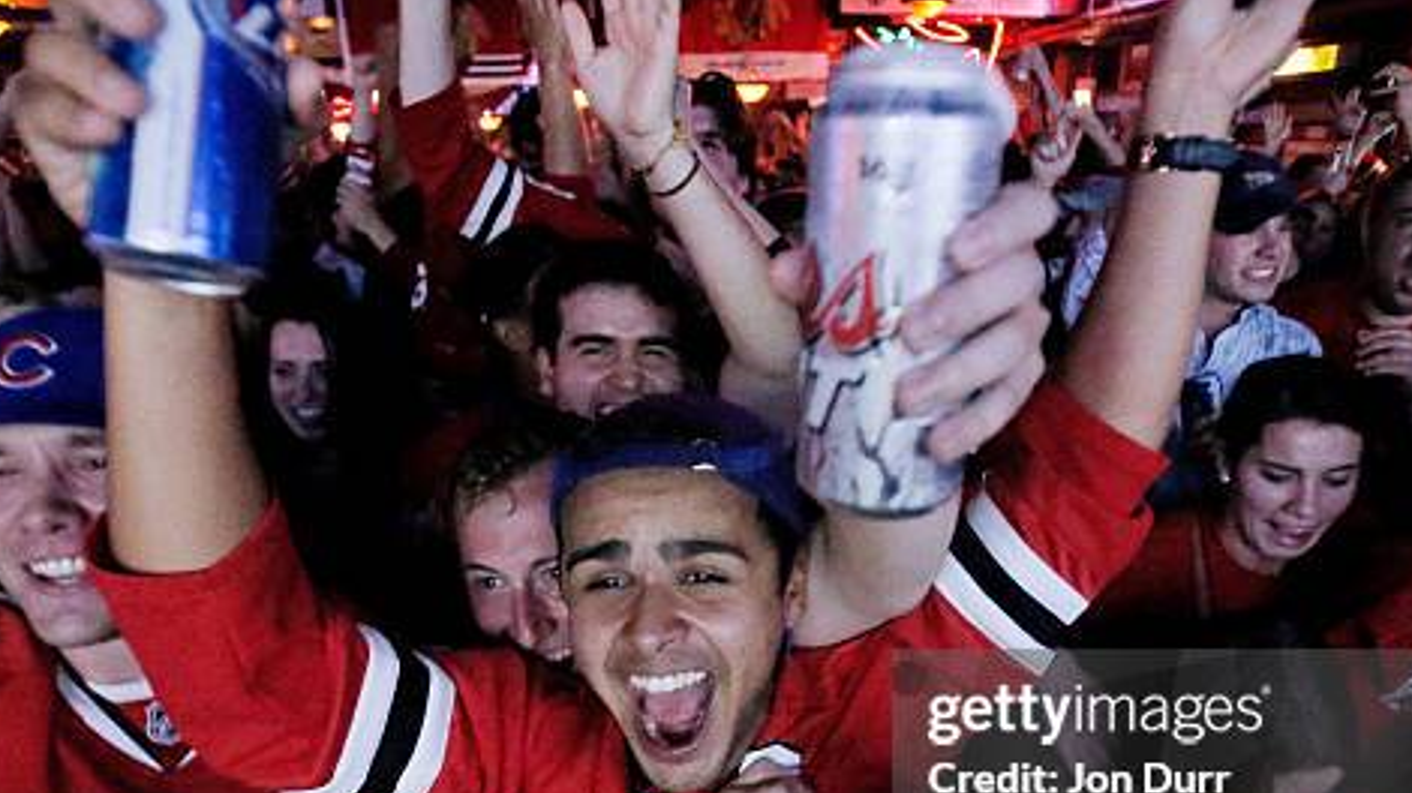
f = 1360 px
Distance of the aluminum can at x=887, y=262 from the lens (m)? Approx. 0.454 m.
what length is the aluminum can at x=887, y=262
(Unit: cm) Approx. 15.3 cm.
